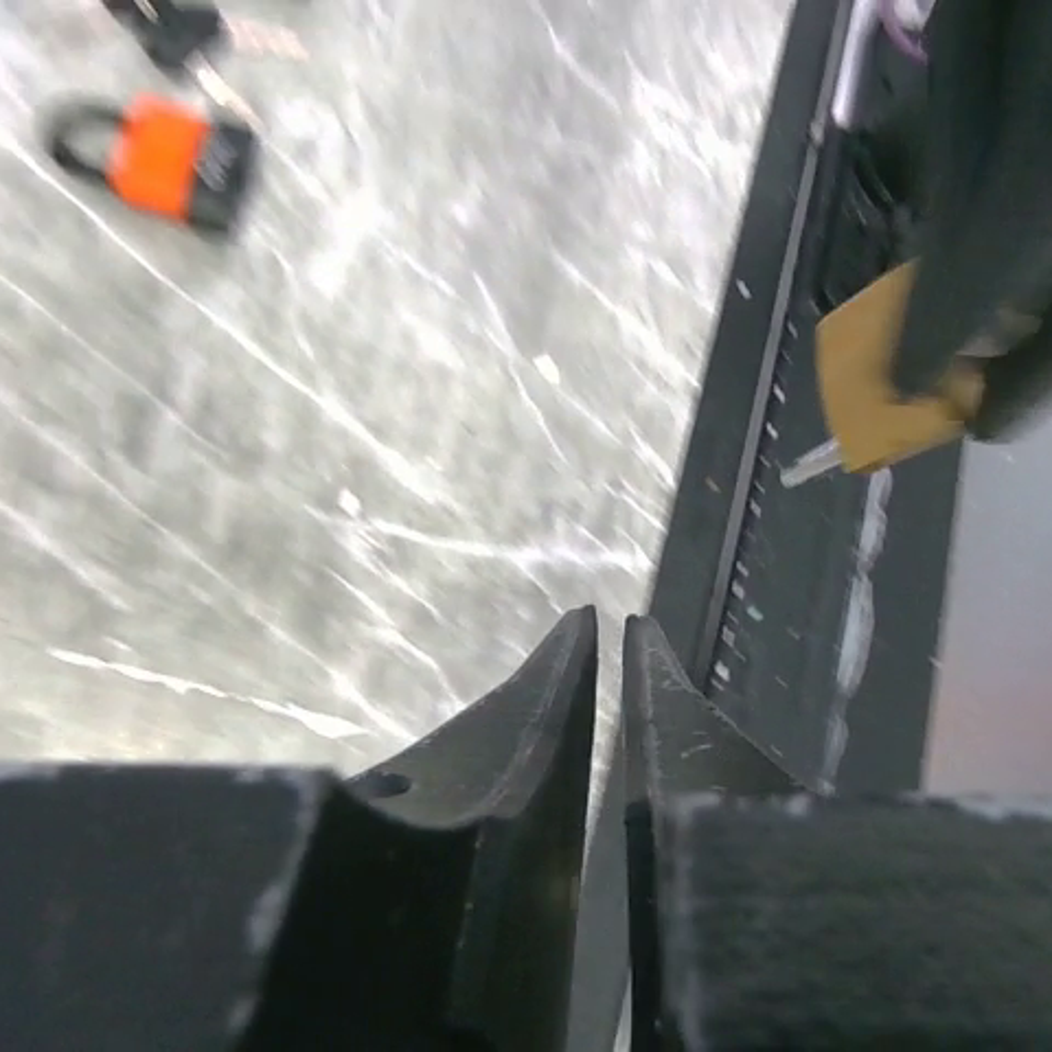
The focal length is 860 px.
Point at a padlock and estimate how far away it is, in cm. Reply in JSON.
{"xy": [178, 163], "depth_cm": 32.8}
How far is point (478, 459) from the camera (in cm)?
37.0
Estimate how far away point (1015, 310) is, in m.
0.134
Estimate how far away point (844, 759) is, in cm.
40.1
